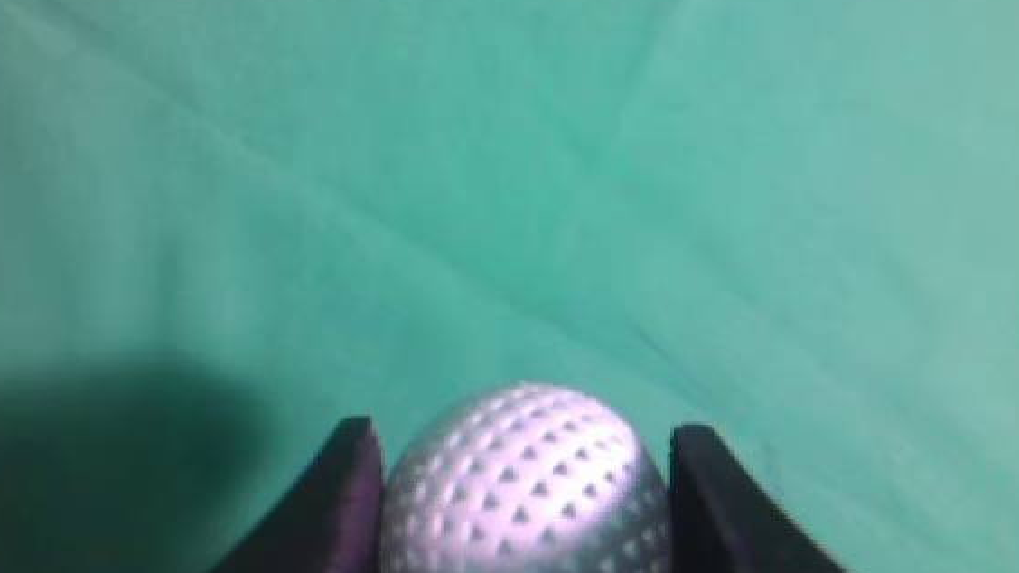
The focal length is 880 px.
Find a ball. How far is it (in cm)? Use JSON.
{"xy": [526, 552], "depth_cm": 10.1}
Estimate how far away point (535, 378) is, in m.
0.236
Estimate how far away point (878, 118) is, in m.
0.237
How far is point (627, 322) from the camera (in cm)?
23.6
